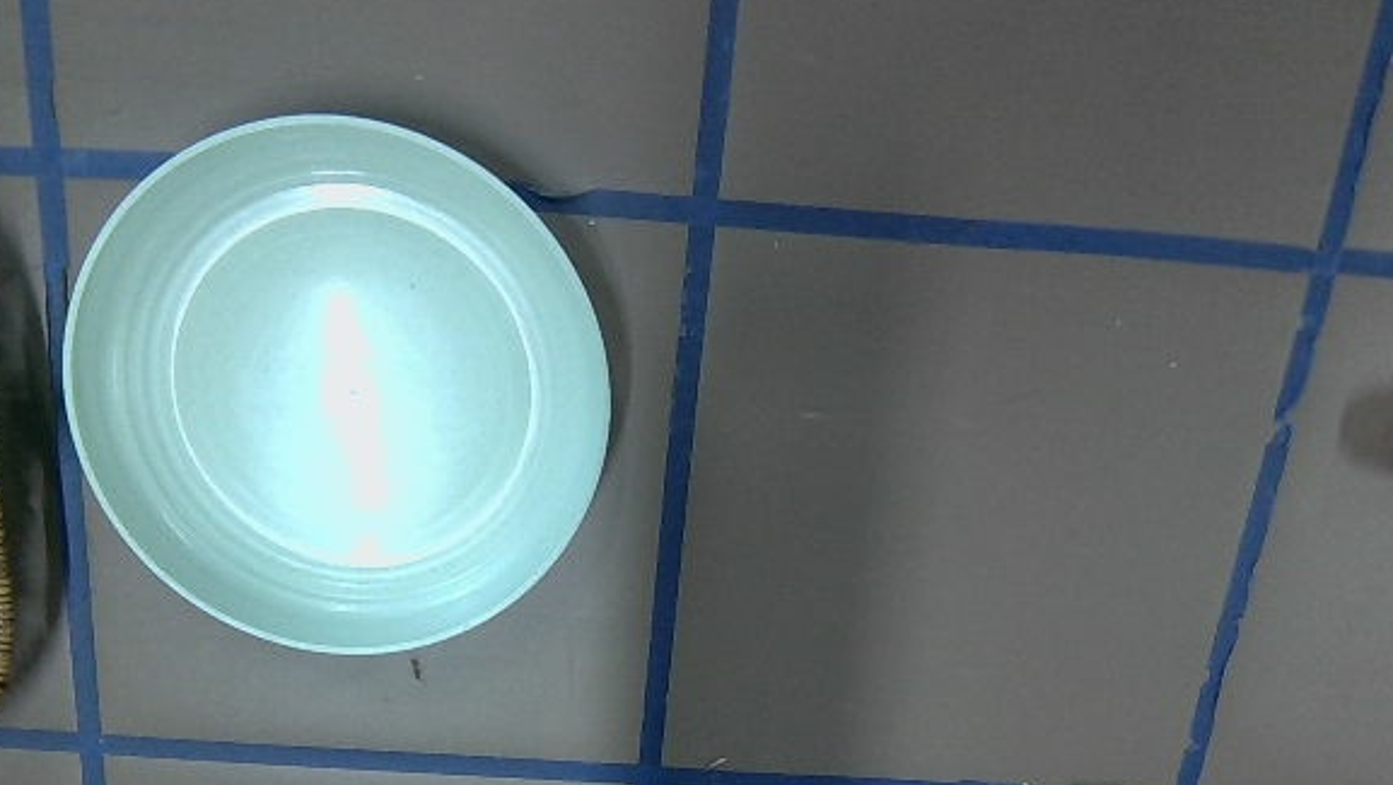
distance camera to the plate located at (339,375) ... 42.6 centimeters
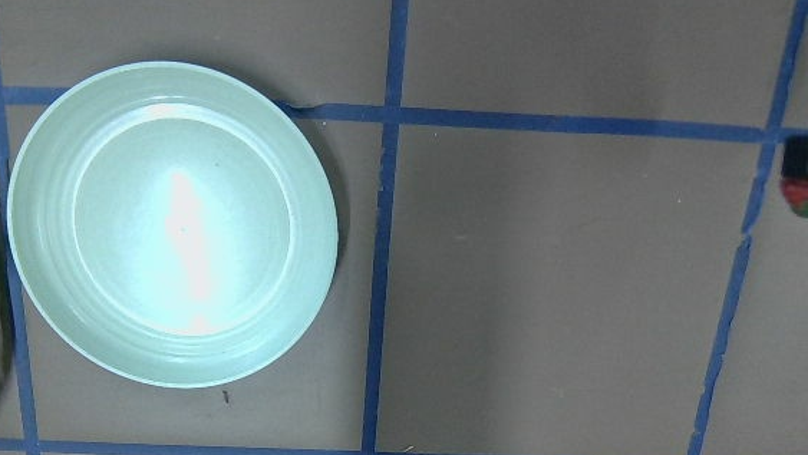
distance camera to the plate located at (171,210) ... 41.7 centimeters
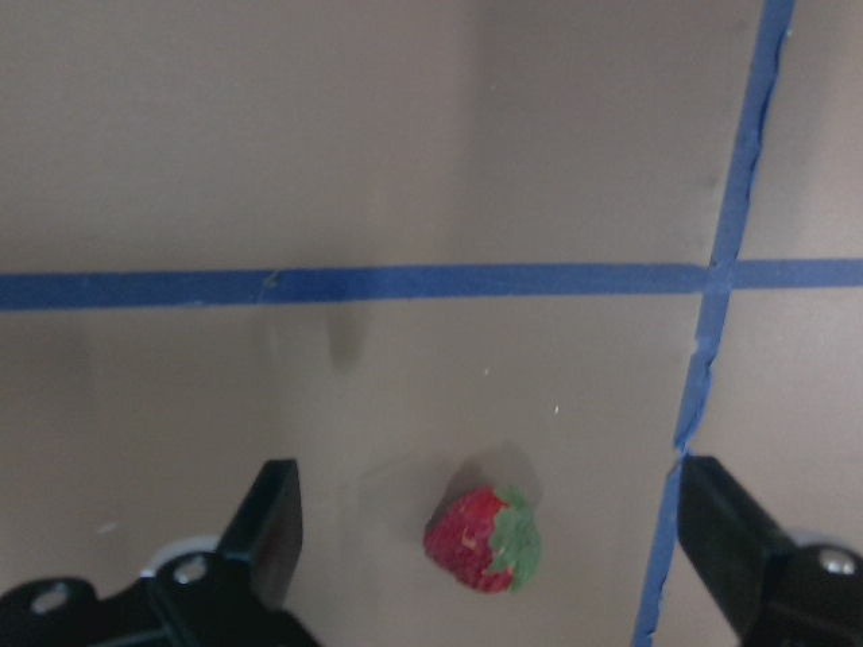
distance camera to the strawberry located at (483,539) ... 18.6 centimeters
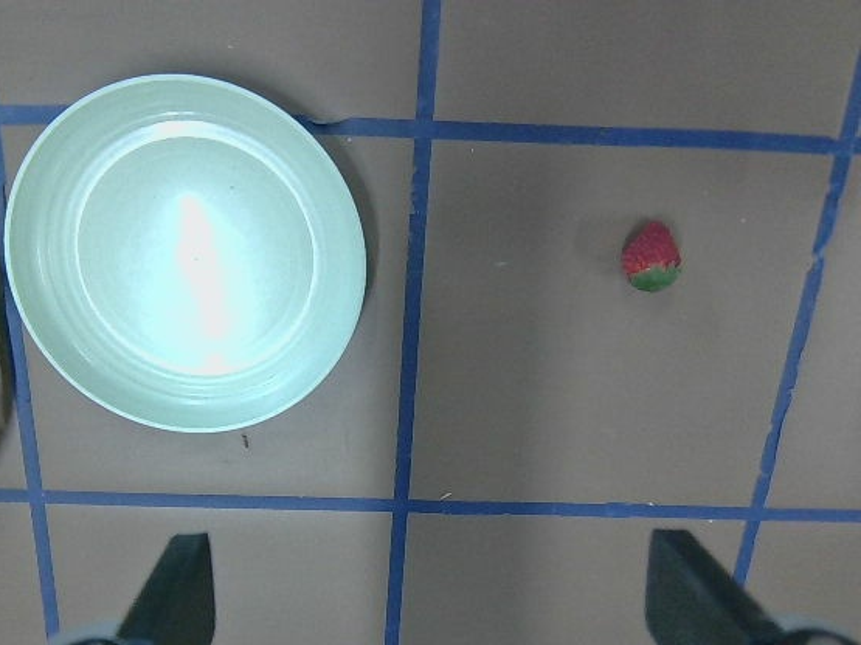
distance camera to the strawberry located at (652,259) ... 39.9 centimeters
